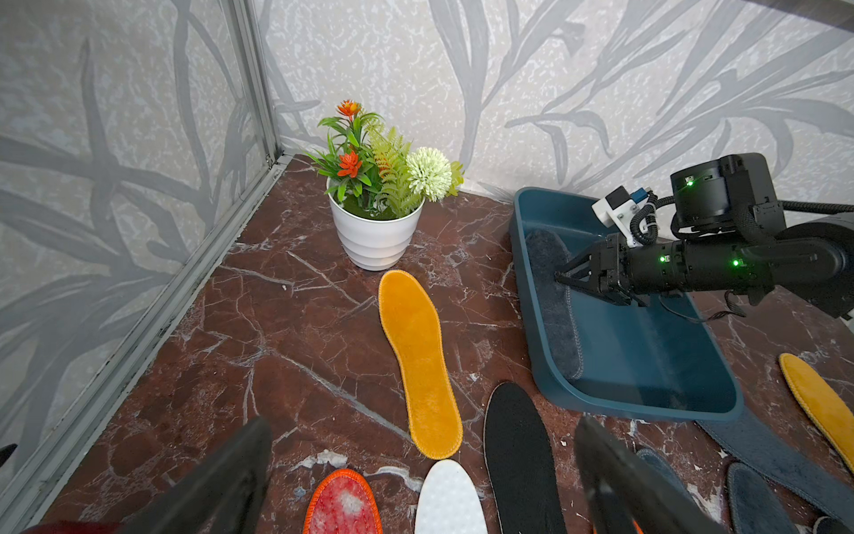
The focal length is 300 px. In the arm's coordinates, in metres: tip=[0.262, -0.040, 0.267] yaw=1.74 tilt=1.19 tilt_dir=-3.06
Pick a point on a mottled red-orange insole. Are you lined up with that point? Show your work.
Mottled red-orange insole: at (342, 508)
Where the gripper would land if lowered vertically: (374, 504)
Offset right in the image ≈ -0.029 m
Offset up in the image ≈ -0.003 m
Image right, in the arm's axes = (cos(yaw), sin(yaw)) = (cos(1.74), sin(1.74)) = (-0.168, 0.986)
Image up, in the arm's axes = (-sin(yaw), cos(yaw)) = (-0.986, -0.168)
Move = offset right × image right + offset up × image up = -0.029 × (-0.168, 0.986) + (-0.003) × (-0.986, -0.168) = (0.008, -0.028) m
New position = tip + move = (0.262, -0.040) + (0.008, -0.028) = (0.270, -0.068) m
Distance to move = √(0.008² + (-0.028)²) = 0.029 m
Lined up (within 0.02 m)? 0.029 ≥ 0.02, so no
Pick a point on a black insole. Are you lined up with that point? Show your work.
Black insole: at (517, 449)
Where the gripper would land if lowered vertically: (374, 504)
Offset right in the image ≈ 0.153 m
Offset up in the image ≈ 0.047 m
Image right, in the arm's axes = (cos(yaw), sin(yaw)) = (cos(1.74), sin(1.74)) = (-0.168, 0.986)
Image up, in the arm's axes = (-sin(yaw), cos(yaw)) = (-0.986, -0.168)
Move = offset right × image right + offset up × image up = 0.153 × (-0.168, 0.986) + 0.047 × (-0.986, -0.168) = (-0.072, 0.143) m
New position = tip + move = (0.262, -0.040) + (-0.072, 0.143) = (0.190, 0.103) m
Distance to move = √((-0.072)² + 0.143²) = 0.160 m
Lined up (within 0.02 m)? 0.160 ≥ 0.02, so no
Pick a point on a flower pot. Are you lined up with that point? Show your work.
Flower pot: at (375, 241)
Where the gripper would land if lowered vertically: (374, 504)
Offset right in the image ≈ -0.030 m
Offset up in the image ≈ 0.249 m
Image right, in the arm's axes = (cos(yaw), sin(yaw)) = (cos(1.74), sin(1.74)) = (-0.168, 0.986)
Image up, in the arm's axes = (-sin(yaw), cos(yaw)) = (-0.986, -0.168)
Move = offset right × image right + offset up × image up = -0.030 × (-0.168, 0.986) + 0.249 × (-0.986, -0.168) = (-0.240, -0.071) m
New position = tip + move = (0.262, -0.040) + (-0.240, -0.071) = (0.022, -0.111) m
Distance to move = √((-0.240)² + (-0.071)²) = 0.250 m
Lined up (within 0.02 m)? 0.250 ≥ 0.02, so no
